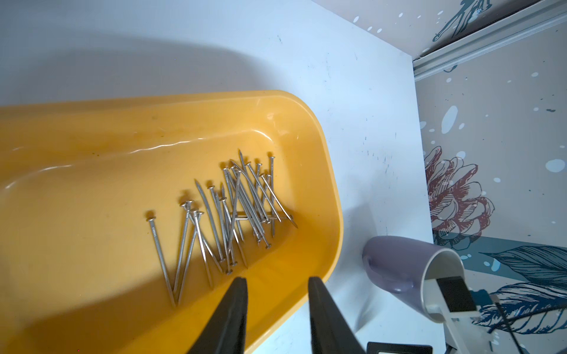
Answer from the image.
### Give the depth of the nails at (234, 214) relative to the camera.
Maybe 19.6 cm.

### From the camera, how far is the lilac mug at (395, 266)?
Roughly 26.4 cm.

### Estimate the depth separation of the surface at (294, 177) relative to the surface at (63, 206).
Around 9.7 cm deeper.

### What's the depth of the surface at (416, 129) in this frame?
About 49.0 cm.

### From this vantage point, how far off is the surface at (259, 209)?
Estimated at 21.2 cm.

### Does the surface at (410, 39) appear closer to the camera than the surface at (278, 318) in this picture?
no

